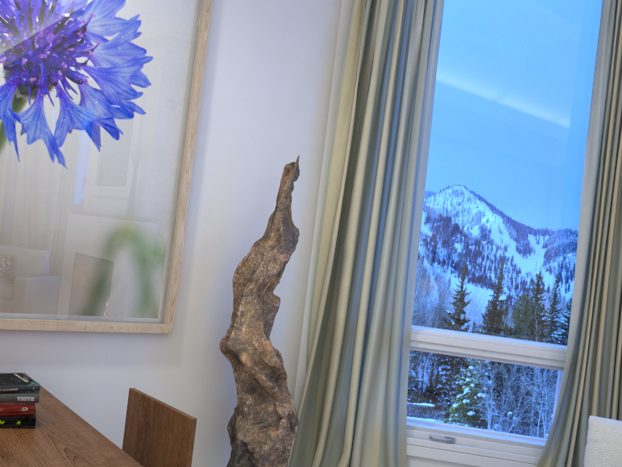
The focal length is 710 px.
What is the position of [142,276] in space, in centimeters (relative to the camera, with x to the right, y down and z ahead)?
(-56, 14, 236)

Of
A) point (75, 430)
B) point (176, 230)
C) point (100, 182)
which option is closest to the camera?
point (75, 430)

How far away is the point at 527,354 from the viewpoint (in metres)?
2.70

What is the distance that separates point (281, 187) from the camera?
2468 millimetres

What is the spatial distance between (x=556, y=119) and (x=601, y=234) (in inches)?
18.7

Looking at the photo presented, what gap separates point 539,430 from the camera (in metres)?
2.70

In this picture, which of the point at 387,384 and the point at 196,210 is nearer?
the point at 196,210

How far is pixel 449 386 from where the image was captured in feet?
9.00

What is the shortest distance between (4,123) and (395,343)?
5.05 feet

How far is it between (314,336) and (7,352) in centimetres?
110

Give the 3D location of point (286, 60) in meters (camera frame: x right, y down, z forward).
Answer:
(-0.09, -0.64, 2.67)

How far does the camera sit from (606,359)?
265cm

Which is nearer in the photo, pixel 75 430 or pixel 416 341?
pixel 75 430

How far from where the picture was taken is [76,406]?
7.40ft

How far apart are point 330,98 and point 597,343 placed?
135cm

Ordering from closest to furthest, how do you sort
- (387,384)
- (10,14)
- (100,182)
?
(10,14)
(100,182)
(387,384)

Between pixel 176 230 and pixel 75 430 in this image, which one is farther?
pixel 176 230

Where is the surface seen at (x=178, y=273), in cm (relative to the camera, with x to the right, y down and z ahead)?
(-45, 14, 241)

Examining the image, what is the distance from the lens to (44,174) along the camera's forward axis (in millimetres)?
2142

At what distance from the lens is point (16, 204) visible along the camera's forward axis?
2097mm

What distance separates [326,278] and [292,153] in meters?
0.49

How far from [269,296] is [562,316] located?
116 cm

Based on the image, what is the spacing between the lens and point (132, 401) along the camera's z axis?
6.73ft
